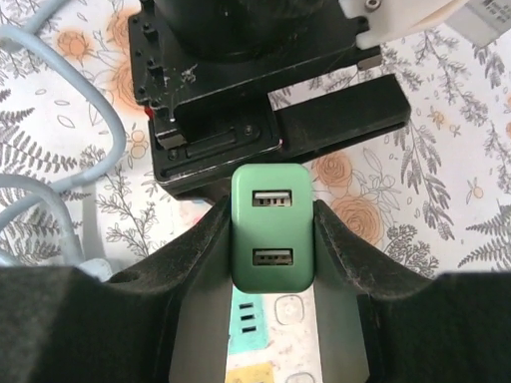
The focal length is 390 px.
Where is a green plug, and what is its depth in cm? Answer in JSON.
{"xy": [271, 253], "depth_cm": 12.0}
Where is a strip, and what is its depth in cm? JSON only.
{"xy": [288, 313], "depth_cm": 22.2}
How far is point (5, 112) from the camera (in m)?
0.25
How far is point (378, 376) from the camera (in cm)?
6.2
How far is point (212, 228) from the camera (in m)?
0.11
